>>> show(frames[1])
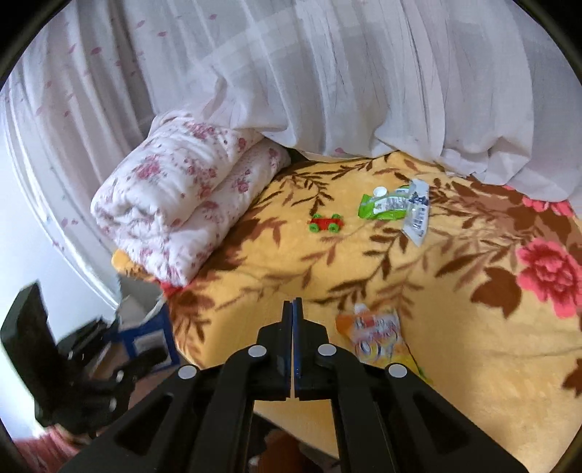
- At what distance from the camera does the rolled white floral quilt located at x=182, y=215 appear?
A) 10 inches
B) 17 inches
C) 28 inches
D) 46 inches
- B
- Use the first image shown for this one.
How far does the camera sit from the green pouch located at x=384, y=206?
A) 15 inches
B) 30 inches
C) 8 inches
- A
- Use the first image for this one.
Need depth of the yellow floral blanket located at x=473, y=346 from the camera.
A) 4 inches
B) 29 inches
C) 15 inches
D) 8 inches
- D
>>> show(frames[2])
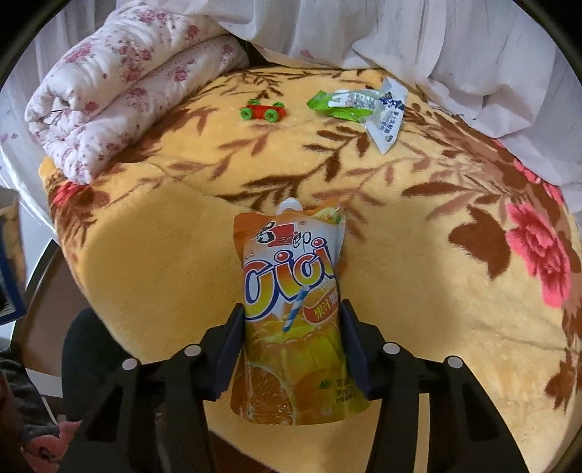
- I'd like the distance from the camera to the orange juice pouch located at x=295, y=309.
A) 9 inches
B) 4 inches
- B
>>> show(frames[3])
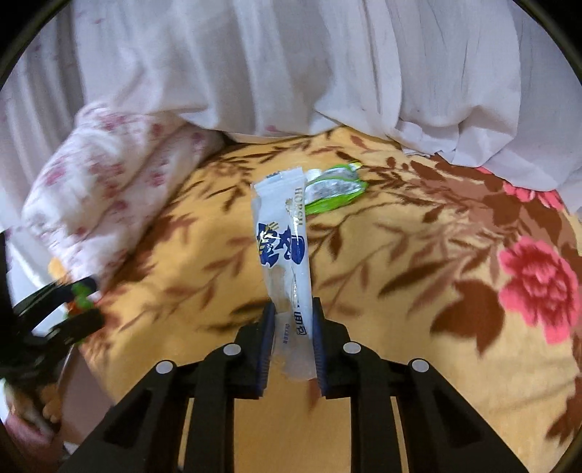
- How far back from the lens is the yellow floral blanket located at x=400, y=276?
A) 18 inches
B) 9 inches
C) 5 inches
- B
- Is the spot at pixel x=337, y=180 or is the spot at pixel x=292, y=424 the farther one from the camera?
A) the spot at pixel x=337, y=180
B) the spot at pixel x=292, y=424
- A
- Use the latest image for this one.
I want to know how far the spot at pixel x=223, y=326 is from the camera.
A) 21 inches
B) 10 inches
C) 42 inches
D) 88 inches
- B
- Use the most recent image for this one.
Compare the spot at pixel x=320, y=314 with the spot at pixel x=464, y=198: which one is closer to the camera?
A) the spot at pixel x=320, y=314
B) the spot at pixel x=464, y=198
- A
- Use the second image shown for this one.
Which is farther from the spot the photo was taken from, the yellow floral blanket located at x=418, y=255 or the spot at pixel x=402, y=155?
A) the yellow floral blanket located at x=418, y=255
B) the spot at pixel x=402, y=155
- B
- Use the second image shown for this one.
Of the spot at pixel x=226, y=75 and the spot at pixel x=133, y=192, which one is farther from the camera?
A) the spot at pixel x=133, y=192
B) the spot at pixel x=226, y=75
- B
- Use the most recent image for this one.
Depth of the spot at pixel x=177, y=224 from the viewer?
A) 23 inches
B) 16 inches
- B
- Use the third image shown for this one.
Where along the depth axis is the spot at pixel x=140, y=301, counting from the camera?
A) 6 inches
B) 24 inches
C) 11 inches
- C
